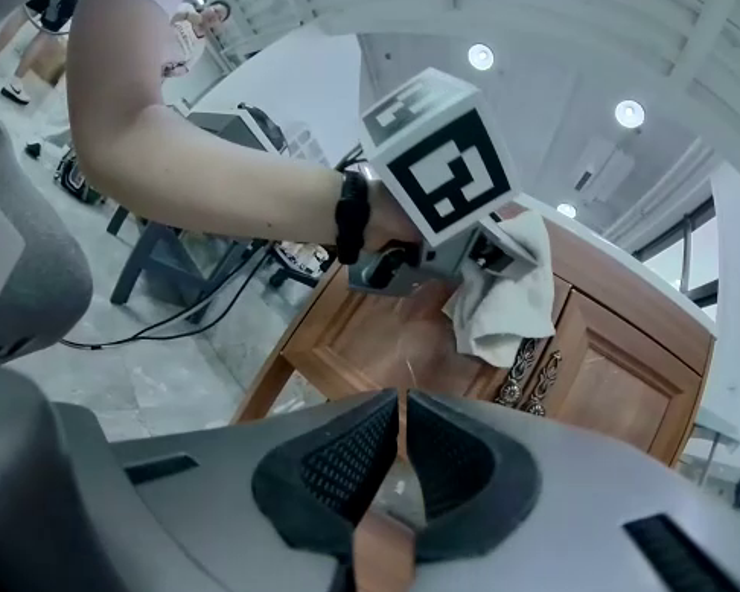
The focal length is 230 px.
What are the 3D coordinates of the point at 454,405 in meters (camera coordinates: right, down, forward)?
(0.033, 0.046, 0.086)

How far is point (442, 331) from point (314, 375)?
17.2cm

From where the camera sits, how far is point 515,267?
0.178 meters

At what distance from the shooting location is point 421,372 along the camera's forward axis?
0.862 ft

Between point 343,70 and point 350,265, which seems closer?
point 350,265

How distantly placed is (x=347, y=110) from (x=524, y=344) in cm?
511.3

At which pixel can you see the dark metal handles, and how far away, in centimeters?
[515,387], 21.1 centimeters

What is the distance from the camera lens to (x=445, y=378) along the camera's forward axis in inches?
9.95

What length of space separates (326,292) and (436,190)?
23.0 centimetres

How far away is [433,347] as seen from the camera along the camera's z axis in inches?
10.47

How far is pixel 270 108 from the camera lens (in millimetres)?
2663

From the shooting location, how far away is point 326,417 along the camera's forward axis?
8.0 cm

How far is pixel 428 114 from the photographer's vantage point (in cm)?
8.5

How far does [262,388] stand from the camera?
0.331m

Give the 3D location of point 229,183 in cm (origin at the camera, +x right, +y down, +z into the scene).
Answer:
(-9.7, -7.3, 13.3)

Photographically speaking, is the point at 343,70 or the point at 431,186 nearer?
the point at 431,186

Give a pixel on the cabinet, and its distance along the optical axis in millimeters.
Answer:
(350,323), 303 millimeters

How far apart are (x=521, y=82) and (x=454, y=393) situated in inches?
209.74

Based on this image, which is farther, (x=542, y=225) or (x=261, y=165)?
(x=542, y=225)
